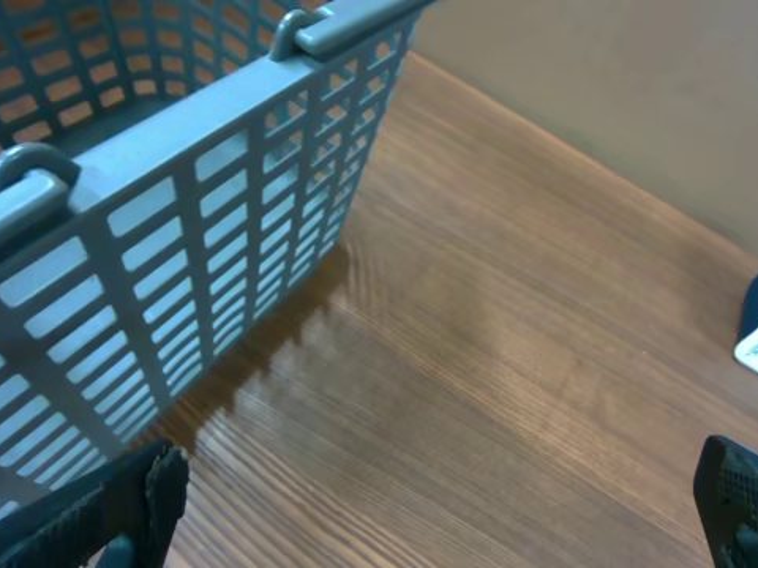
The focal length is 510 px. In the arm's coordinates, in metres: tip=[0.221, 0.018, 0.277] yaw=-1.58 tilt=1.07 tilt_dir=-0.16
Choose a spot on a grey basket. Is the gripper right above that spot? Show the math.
Grey basket: pixel (122, 251)
Where the gripper would land: below the picture
Gap right in the picture ~ -0.096 m
Gap up in the picture ~ 0.084 m
Picture right, in the arm's axes = (cos(yaw), sin(yaw)) = (cos(-1.58), sin(-1.58)) = (-0.009, -1.000)
Picture up, in the arm's axes = (-sin(yaw), cos(yaw)) = (1.000, -0.009)
Move = gap right * picture right + gap up * picture up = -0.096 * (-0.009, -1.000) + 0.084 * (1.000, -0.009) = (0.085, 0.095) m
New position = tip + move = (0.221, 0.018) + (0.085, 0.095) = (0.306, 0.113) m
Length of the move = sqrt(0.085**2 + 0.095**2) = 0.127 m
Lined up (within 0.02 m)? 0.127 >= 0.02, so no
